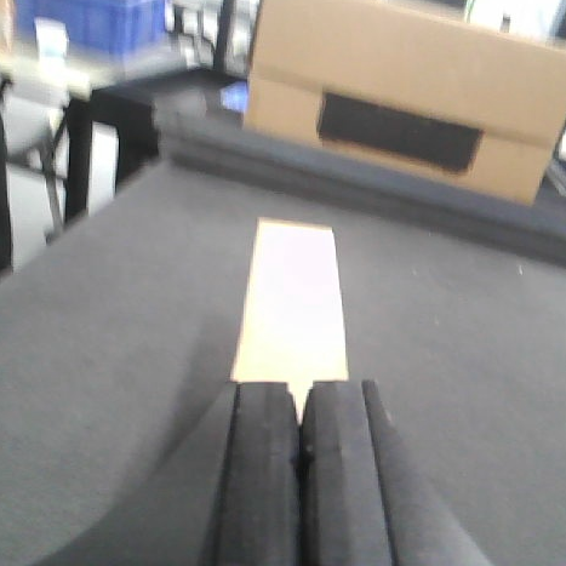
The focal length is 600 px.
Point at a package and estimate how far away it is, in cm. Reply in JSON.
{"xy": [290, 295], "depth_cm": 33.5}
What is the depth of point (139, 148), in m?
1.352
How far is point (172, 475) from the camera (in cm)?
8.6
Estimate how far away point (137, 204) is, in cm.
76.7
